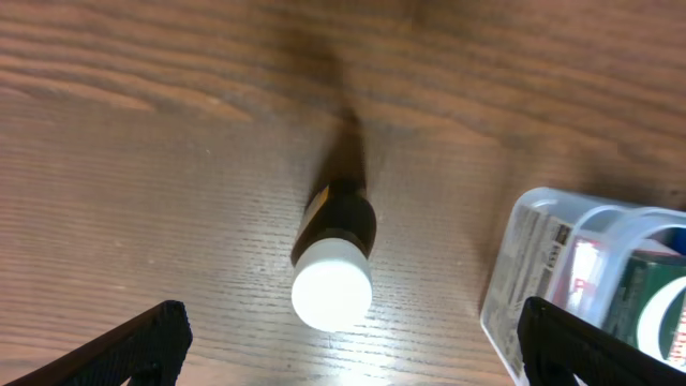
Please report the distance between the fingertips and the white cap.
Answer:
2.7 cm
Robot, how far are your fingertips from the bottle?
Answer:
4.2 cm
